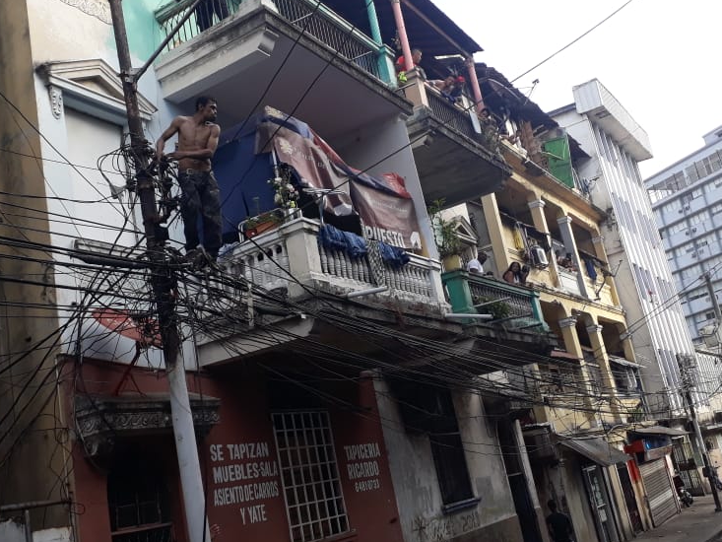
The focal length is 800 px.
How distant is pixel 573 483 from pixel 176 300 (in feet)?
51.6

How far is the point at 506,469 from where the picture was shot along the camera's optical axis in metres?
17.2

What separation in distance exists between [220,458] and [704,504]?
2585 cm

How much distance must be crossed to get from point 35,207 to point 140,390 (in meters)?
2.49

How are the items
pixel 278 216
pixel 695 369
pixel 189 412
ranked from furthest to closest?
pixel 695 369, pixel 278 216, pixel 189 412

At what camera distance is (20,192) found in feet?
30.6

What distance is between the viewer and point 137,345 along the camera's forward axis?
8.72 meters

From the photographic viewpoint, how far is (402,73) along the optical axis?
651 inches

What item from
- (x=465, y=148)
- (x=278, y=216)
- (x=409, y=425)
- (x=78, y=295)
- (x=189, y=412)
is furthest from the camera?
(x=465, y=148)

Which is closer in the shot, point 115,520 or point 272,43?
point 115,520

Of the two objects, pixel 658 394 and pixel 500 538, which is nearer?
pixel 500 538

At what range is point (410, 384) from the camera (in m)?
14.4

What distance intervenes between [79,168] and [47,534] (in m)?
4.48

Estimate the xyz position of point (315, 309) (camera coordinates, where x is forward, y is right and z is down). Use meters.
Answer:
(9.88, -0.57, 0.48)

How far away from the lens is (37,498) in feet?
27.0

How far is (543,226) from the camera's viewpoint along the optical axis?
82.8ft

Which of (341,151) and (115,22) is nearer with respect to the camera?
(115,22)

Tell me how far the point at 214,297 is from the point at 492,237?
584 inches

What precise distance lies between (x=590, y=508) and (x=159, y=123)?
15552mm

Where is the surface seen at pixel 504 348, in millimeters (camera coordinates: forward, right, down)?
(14531, 2598, 1400)

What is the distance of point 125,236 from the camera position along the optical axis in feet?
33.5

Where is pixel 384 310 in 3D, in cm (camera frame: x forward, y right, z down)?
(1126, 33, 56)

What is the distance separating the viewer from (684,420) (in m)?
33.4
